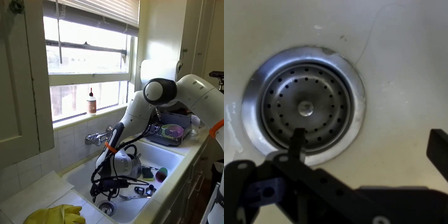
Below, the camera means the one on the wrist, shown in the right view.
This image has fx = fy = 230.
further back: pixel 361,101 or pixel 242,161 - pixel 361,101
viewer distance to pixel 240,179 - 0.095 m
depth order the sink hole cover at 312,93 vs pixel 270,164 - farther - the sink hole cover at 312,93
